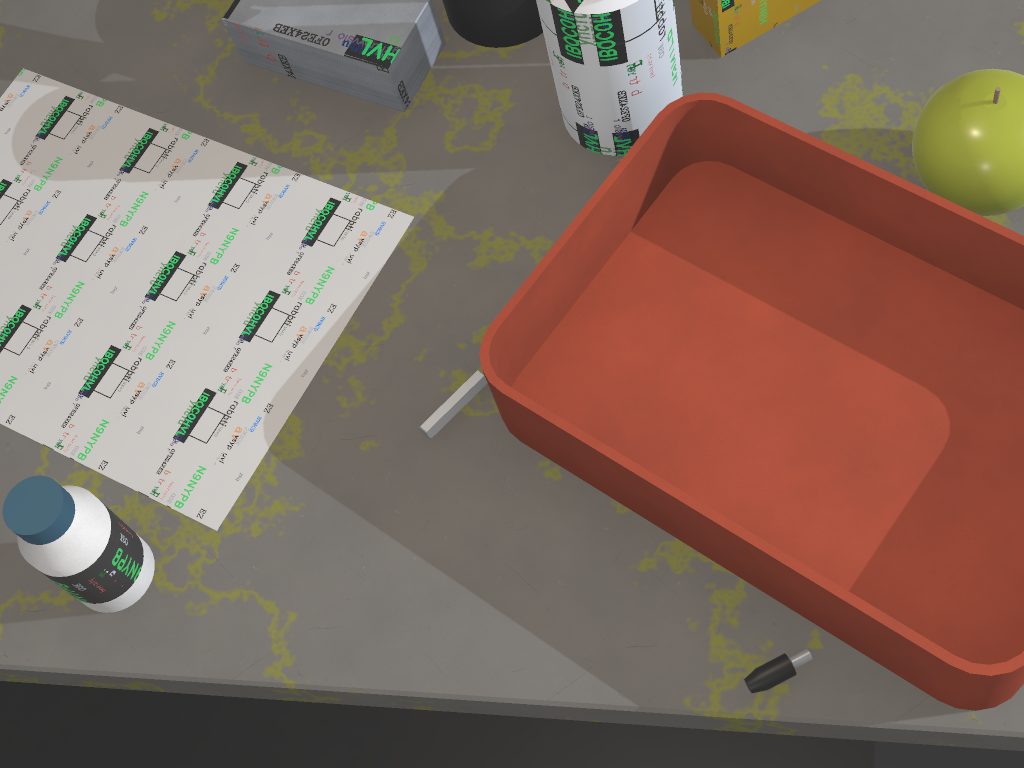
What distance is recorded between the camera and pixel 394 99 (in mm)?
867

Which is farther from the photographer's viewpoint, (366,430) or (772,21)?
(772,21)

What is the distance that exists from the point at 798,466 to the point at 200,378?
0.329 meters

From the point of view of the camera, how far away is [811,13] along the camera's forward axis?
85.8 cm

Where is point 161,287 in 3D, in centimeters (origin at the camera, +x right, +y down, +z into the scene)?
(-20.2, -5.6, 84.9)

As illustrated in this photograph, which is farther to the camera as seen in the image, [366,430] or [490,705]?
[366,430]

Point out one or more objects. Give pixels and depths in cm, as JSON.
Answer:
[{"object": "plug", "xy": [776, 671], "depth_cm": 67.9}]

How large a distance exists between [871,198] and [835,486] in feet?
0.493

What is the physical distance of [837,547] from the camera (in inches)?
27.93

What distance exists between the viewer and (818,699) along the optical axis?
0.682m

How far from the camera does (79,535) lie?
70.0 cm

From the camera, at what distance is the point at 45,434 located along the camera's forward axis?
817 millimetres

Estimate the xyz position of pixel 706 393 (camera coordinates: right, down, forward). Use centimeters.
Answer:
(10.0, 0.5, 75.7)

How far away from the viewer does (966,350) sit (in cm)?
74.4

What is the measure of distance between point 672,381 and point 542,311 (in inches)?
3.01

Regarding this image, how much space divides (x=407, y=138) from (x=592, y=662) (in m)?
0.336

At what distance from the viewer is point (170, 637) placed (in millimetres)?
750

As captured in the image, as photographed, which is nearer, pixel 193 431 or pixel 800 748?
pixel 193 431
